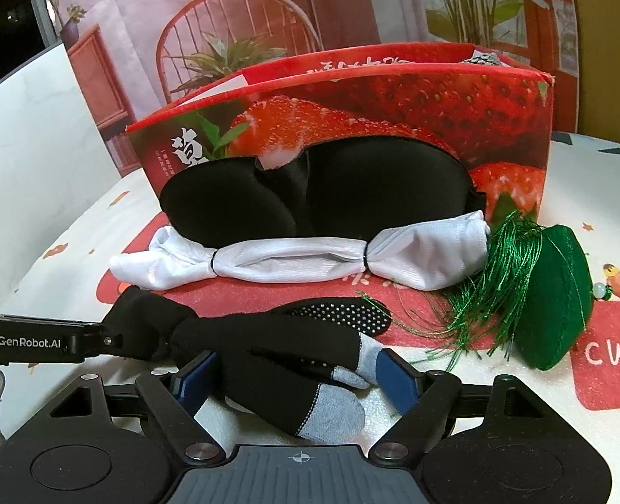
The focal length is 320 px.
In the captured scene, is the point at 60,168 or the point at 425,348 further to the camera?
the point at 60,168

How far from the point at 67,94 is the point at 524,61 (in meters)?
1.35

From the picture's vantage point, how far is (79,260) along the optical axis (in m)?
0.35

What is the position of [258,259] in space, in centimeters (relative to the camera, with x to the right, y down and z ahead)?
(-3.7, 0.6, 23.4)

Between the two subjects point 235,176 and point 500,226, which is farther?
point 235,176

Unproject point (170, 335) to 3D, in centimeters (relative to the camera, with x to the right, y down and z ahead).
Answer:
(-8.4, 4.9, 17.7)

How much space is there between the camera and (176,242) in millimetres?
254

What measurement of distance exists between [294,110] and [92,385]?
0.18 meters

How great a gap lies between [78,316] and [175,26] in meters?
0.66

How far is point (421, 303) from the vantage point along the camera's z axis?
19.2cm

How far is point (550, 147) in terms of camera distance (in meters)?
0.33

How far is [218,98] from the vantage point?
193mm

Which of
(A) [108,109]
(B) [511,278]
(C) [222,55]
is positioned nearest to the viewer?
(B) [511,278]

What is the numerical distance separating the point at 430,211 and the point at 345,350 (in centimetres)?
10.4

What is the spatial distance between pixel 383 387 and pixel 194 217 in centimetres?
19.0

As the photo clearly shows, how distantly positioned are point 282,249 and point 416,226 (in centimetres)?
9.3

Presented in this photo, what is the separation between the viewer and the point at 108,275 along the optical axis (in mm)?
298

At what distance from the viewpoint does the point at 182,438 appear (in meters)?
0.06

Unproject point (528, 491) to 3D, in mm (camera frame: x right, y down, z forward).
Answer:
(39, 40, 34)

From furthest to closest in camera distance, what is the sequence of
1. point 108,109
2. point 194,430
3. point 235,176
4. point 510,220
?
point 108,109 → point 235,176 → point 510,220 → point 194,430

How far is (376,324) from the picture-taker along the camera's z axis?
173 mm

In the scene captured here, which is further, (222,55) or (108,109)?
(108,109)

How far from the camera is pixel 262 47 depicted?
1.862ft
